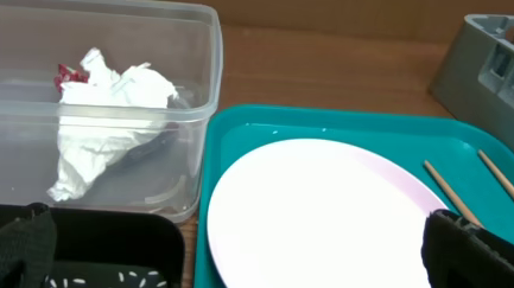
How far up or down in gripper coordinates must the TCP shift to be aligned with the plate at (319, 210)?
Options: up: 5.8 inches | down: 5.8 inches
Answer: down: 5.8 inches
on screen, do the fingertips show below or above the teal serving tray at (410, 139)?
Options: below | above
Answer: below
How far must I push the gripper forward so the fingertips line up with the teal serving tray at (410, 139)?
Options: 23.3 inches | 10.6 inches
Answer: 10.6 inches
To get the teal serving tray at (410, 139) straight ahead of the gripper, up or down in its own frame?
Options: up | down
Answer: down
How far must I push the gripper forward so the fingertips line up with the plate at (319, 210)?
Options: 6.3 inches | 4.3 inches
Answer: 6.3 inches
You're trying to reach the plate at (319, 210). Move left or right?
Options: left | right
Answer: right
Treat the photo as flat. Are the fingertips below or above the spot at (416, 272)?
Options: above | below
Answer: above
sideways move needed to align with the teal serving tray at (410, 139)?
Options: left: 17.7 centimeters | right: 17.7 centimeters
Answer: right: 17.7 centimeters
